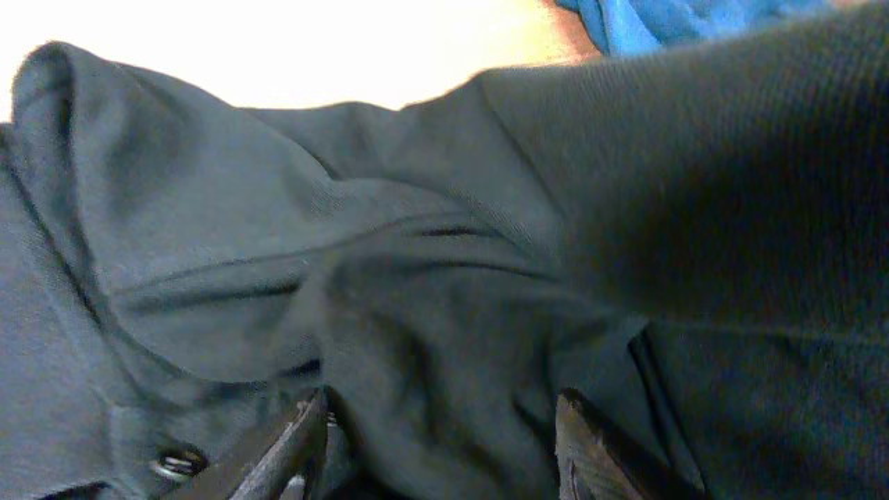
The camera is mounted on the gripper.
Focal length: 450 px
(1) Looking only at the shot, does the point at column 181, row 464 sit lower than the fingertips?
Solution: Yes.
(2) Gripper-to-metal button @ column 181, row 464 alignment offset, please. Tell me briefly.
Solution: 6.7 cm left and 2.7 cm down.
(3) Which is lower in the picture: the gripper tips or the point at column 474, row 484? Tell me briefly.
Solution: The point at column 474, row 484 is lower in the picture.
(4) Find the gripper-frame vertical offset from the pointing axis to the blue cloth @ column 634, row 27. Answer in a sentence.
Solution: You'd move 7.5 cm up.
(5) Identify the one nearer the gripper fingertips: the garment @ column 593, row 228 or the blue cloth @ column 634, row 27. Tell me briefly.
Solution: closer: the garment
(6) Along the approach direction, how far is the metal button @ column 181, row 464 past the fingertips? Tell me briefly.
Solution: The metal button @ column 181, row 464: 0.8 cm.
